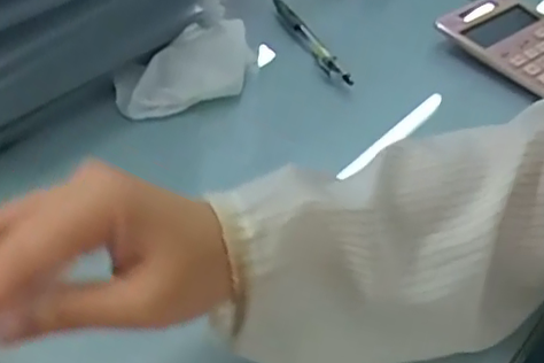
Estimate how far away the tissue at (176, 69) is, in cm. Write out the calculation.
Edges: (115, 96), (255, 54)
Physical span ≈ 11.7 cm
Apparent span = √((255 − 115)² + (96 − 54)²) = 146 px
Focal length ≈ 680 px
Depth = focal length × physical span ÷ apparent span = 680 × 11.7 ÷ 146 = 54.5 cm
